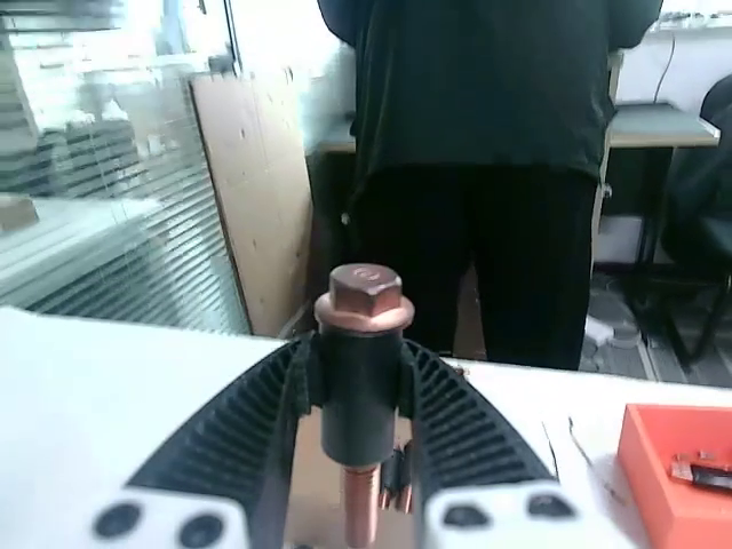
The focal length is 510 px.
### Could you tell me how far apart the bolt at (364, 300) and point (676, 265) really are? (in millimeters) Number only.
1963

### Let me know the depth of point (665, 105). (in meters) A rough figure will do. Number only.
1.57

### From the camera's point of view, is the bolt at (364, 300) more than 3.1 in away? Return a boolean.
true

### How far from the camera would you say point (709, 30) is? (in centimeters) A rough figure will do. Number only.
152

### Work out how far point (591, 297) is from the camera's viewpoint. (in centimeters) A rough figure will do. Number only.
180

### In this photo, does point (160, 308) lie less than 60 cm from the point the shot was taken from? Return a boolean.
false

